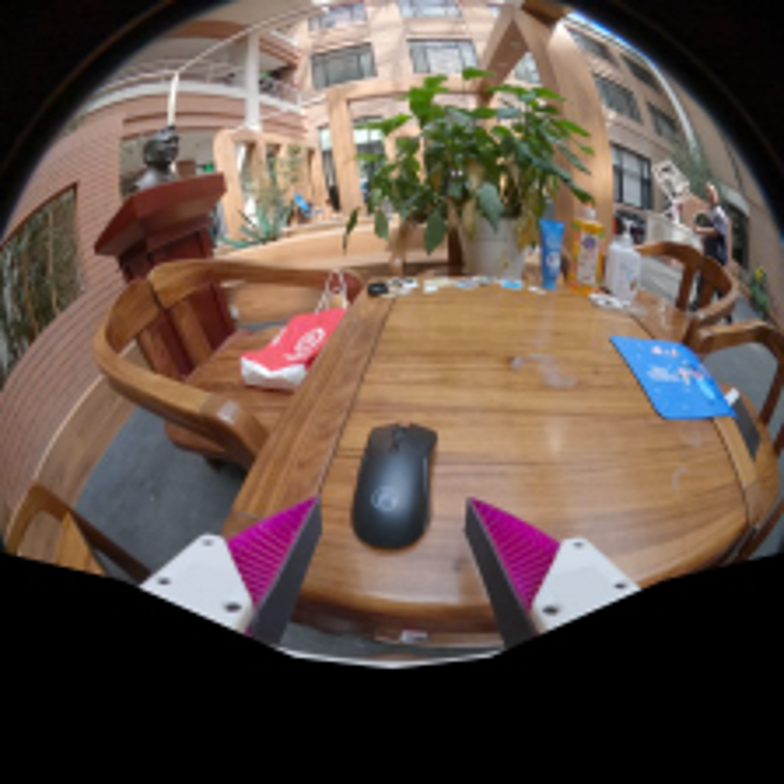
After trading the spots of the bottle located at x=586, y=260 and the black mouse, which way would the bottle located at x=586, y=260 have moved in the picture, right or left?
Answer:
left
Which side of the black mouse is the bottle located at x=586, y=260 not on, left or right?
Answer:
left
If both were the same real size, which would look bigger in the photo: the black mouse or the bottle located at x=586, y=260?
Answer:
the black mouse
